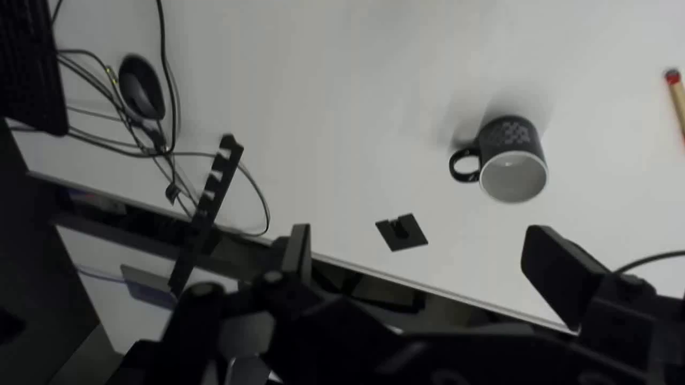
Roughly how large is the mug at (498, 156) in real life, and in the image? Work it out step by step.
Actual span ≈ 11.7 cm
Edges: (478, 134), (534, 196)
Apparent span = √((534 - 478)² + (196 - 134)²) = 84 px
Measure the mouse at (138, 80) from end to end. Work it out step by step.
Actual span ≈ 11.1 cm
Edges: (132, 54), (148, 118)
Apparent span = √((148 - 132)² + (118 - 54)²) = 66 px
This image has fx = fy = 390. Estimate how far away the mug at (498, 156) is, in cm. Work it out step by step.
Distance = focal length · actual span / apparent span = 390 · 11.7 / 84 = 54.3 cm
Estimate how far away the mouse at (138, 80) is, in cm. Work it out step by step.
Distance = focal length · actual span / apparent span = 390 · 11.1 / 66 = 65.6 cm
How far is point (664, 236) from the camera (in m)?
0.61
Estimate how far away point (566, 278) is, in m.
0.13
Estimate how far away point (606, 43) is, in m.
0.48
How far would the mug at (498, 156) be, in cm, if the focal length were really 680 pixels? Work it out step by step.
Distance = focal length · actual span / apparent span = 680 · 11.7 / 84 = 94.7 cm
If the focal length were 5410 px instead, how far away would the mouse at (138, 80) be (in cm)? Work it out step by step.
Distance = focal length · actual span / apparent span = 5410 · 11.1 / 66 = 909.9 cm
